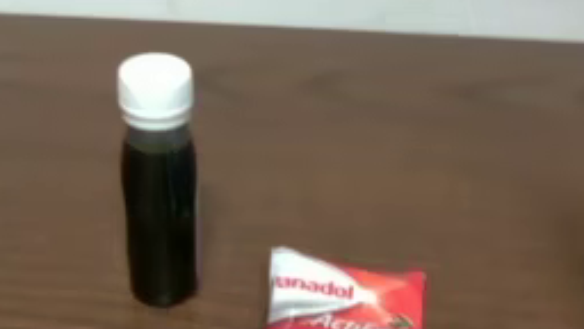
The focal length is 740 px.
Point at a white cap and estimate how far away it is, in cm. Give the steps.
Position in the image: (158, 94)
Opposite edges: (156, 53), (156, 129)
Size in the image = 129 − 53 = 76 px
Physical size ≈ 3.0 cm
Distance = focal length × physical size / size in the image = 740 × 3.0 / 76 = 29.2 cm
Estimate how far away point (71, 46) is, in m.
0.557
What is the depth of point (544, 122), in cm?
51.9
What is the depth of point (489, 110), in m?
0.525
